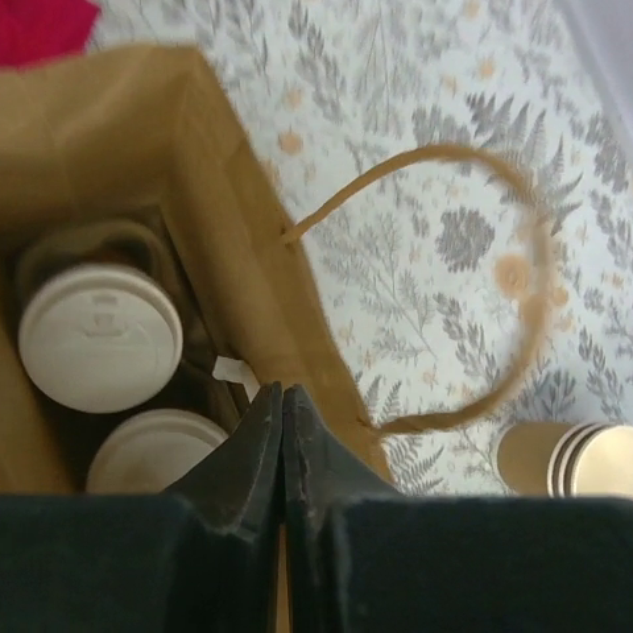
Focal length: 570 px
- Camera-to-bag at pixel 19,154 range?
a. 147 mm
b. 311 mm
c. 214 mm
- c
- How far back from the lens is the cup at pixel 100,335?
a. 200 mm
b. 482 mm
c. 749 mm
d. 310 mm
- d
- width of the cup at pixel 100,335?
a. 58 mm
b. 86 mm
- b
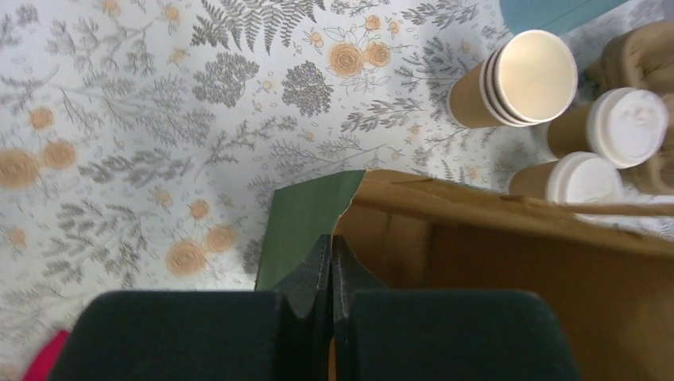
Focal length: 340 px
- Camera-to-round white plastic lid at pixel 583,180 range?
a. 758 mm
b. 354 mm
c. 1620 mm
- b
- How far back from the lens is the tan paper cup at pixel 536,71?
a. 182 mm
b. 322 mm
- b
- width of the round white plastic lid at pixel 583,180?
a. 53 mm
b. 37 mm
- a
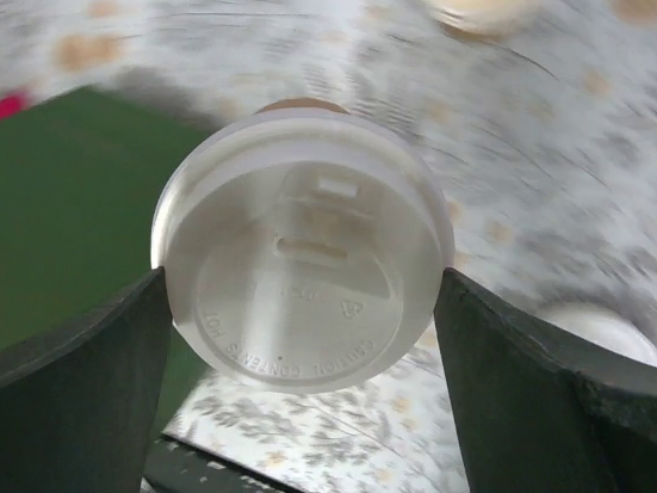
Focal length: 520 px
- Camera-to-cup at pixel 303,227 range?
a. 133 mm
b. 93 mm
- a
